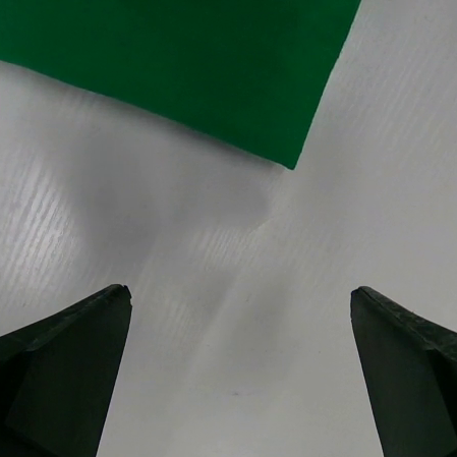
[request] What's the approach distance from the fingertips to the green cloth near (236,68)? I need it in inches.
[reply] 3.1 inches.
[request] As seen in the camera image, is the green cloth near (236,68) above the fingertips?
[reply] Yes.
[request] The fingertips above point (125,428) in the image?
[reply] Yes.
